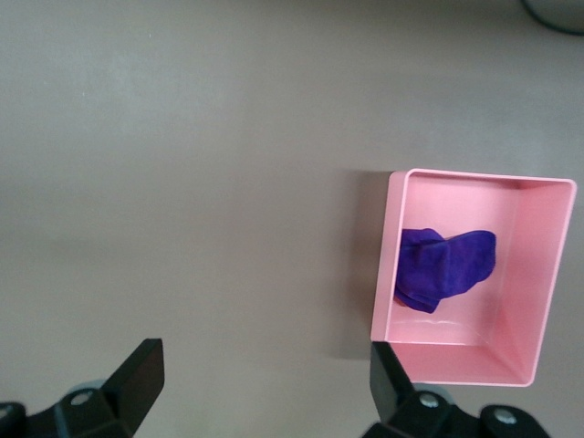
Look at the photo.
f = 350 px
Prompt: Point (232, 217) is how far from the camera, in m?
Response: 0.573

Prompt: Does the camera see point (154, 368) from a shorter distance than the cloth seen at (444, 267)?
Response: yes

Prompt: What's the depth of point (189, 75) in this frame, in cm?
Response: 53.1

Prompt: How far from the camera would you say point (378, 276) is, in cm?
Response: 59.9

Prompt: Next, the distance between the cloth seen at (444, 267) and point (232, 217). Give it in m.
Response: 0.344

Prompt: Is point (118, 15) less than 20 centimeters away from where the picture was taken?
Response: no

